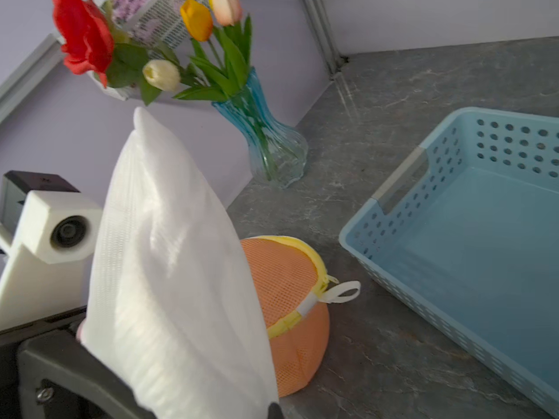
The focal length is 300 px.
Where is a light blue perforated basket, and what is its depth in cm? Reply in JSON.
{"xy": [524, 246], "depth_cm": 31.3}
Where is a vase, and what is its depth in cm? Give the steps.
Position in the image: (275, 143)
Endpoints: (234, 95), (296, 180)
Size in the image = sqrt((296 - 234)^2 + (180 - 95)^2) = 105 px
Physical size ≈ 18.6 cm
Depth = focal length * physical size / size in the image = 300 * 18.6 / 105 = 53.1 cm
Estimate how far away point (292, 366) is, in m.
0.337
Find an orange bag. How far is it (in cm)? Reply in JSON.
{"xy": [296, 352], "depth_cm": 32.7}
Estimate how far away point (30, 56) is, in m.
0.450
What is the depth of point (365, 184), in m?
0.477
